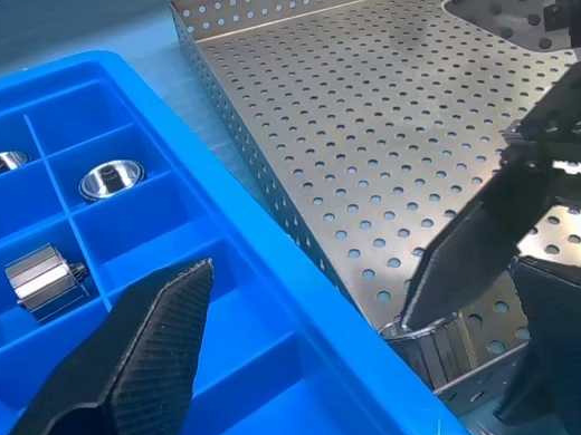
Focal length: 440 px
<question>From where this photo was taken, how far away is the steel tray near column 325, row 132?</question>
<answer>31 cm.</answer>
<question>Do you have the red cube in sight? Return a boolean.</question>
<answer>False</answer>
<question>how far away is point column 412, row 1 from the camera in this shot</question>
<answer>45 cm.</answer>
